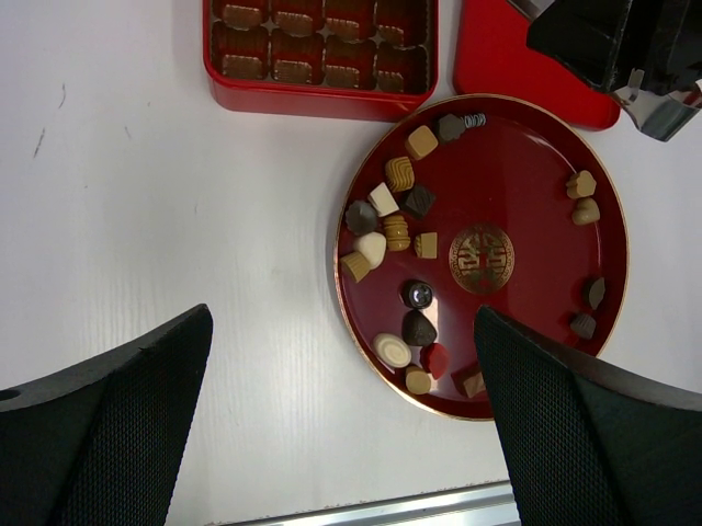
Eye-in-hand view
With respect to the gold emblem, does a rightward slide of the gripper in the camera image move it away from it or toward it?
toward it
To keep clear of the gold emblem, which way should the gripper head, right or left, from the camera's view?
left
